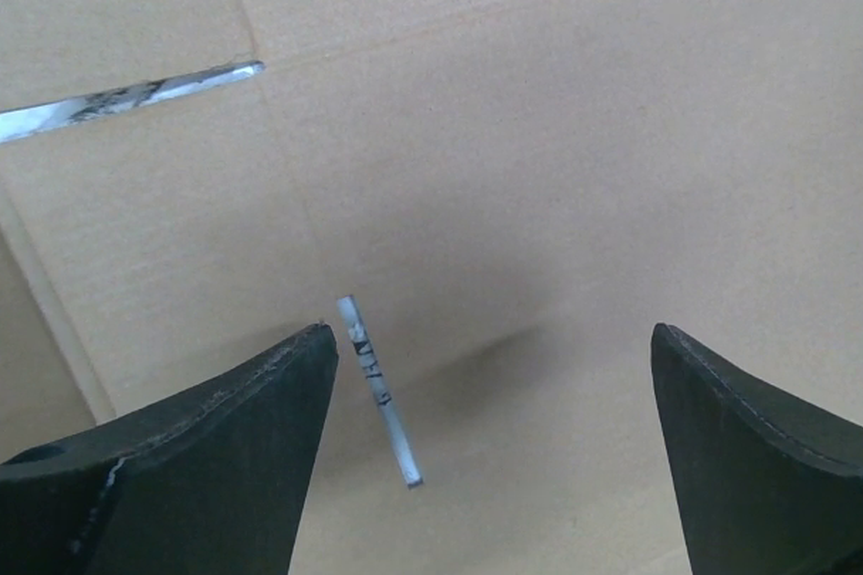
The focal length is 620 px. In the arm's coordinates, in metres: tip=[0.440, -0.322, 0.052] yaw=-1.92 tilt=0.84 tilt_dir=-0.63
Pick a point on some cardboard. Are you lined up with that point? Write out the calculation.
Cardboard: pixel (588, 131)
Spot straight below the gripper: (465, 318)
Gap right in the image ≈ 0.037 m
Gap up in the image ≈ 0.054 m
Image right, in the arm's axes = (cos(yaw), sin(yaw)) = (cos(-1.92), sin(-1.92)) = (-0.342, -0.940)
Image up, in the arm's axes = (-sin(yaw), cos(yaw)) = (0.940, -0.342)
Move = gap right · image right + gap up · image up = 0.037 · (-0.342, -0.940) + 0.054 · (0.940, -0.342) = (0.038, -0.053) m
New position = tip + move = (0.440, -0.322) + (0.038, -0.053) = (0.478, -0.375) m
Length of the move = √(0.038² + (-0.053)²) = 0.065 m
Lined up (within 0.02 m)? 0.065 ≥ 0.02, so no
